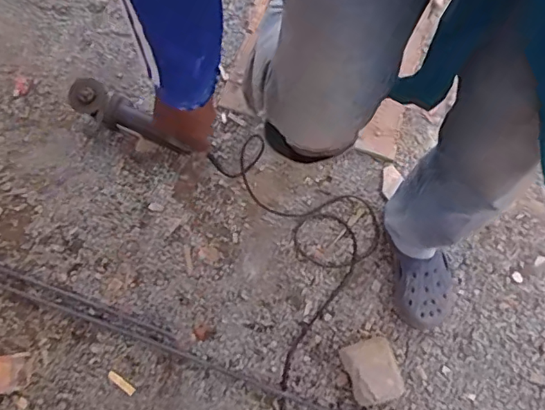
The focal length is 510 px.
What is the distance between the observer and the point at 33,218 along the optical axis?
3.406ft

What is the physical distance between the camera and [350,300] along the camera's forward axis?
40.09 inches

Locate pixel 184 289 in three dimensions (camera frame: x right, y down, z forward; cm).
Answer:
(-17.4, 16.9, 100.8)

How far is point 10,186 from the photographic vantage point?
3.472 ft

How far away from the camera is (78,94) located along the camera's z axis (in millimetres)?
1022

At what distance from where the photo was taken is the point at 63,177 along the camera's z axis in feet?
3.516

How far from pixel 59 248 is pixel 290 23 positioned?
71.1 cm

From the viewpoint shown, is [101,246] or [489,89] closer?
[489,89]

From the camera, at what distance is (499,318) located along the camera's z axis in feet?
3.333

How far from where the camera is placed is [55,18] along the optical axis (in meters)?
1.193

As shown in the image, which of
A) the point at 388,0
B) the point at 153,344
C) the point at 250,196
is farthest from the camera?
the point at 250,196

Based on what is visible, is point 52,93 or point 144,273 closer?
point 144,273

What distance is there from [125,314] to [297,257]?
35.7 centimetres

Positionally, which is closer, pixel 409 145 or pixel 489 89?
pixel 489 89

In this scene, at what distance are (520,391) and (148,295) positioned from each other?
2.413ft

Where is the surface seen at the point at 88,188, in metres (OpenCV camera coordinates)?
(-0.387, -0.035, 1.067)

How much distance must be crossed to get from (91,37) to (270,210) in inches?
23.00

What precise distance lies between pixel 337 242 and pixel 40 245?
1.983ft

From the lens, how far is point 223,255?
103.8 cm

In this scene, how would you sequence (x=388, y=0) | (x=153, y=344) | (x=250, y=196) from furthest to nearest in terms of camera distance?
(x=250, y=196)
(x=153, y=344)
(x=388, y=0)

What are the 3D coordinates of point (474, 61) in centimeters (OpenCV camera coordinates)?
(21.1, -15.0, 53.8)

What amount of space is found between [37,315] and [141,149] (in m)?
0.396

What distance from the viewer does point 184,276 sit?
101.6 centimetres
